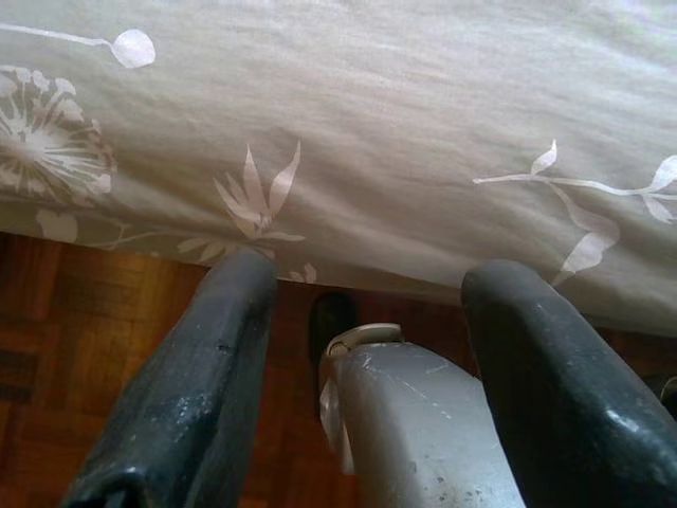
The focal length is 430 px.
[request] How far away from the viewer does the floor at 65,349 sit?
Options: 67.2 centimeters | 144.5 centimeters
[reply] 67.2 centimeters
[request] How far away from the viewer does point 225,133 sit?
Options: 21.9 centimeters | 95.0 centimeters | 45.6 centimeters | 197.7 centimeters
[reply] 21.9 centimeters
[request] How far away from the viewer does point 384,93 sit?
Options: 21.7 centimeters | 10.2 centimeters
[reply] 21.7 centimeters
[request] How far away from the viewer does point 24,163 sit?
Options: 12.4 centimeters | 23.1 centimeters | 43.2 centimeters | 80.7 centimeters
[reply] 23.1 centimeters
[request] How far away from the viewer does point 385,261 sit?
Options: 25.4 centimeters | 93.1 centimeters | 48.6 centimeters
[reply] 25.4 centimeters
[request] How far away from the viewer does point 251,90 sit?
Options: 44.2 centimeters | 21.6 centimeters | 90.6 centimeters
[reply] 21.6 centimeters
